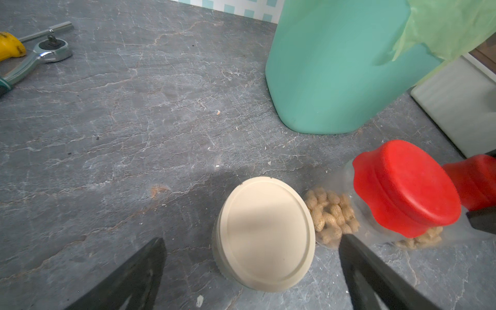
Input: Explaining to a person looking back at the camera: is the lid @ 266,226 on their left or right relative to the jar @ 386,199?
Output: right
Input: With x set to the lid's center column, would img[:, :x] contain the jar's center?
Output: no
Input: Would the part of the teal bin @ 334,79 survive a crop that discards the left half of the image?
Output: yes
Input: Sliding the teal bin @ 334,79 straight sideways out of the frame, which way is the shorter trip, left or right?
Output: right
